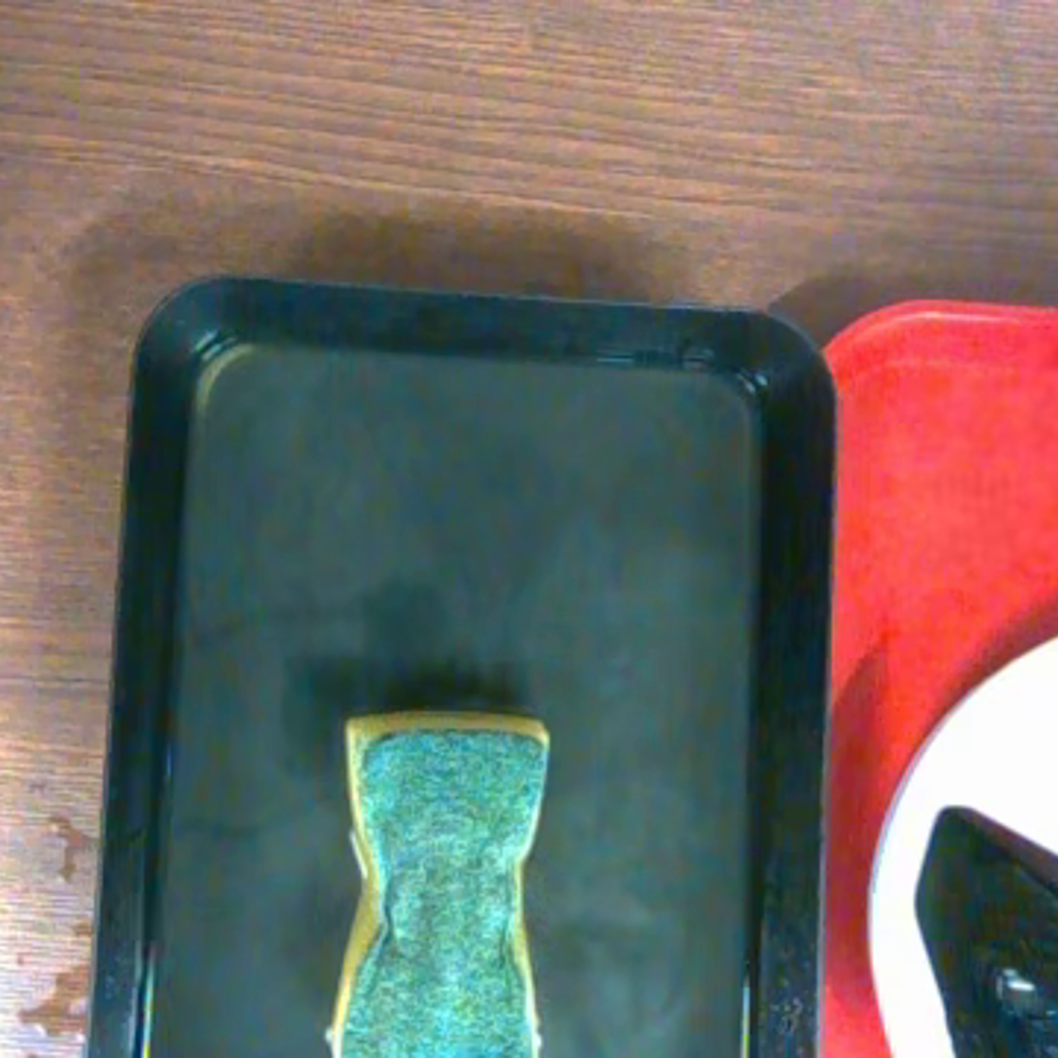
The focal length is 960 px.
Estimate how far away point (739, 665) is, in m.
0.290
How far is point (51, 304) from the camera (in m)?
0.290
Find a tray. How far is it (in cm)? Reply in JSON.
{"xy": [477, 495], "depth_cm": 29.0}
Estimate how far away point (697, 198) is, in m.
0.305
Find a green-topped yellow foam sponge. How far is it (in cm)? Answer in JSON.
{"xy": [445, 765], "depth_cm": 25.6}
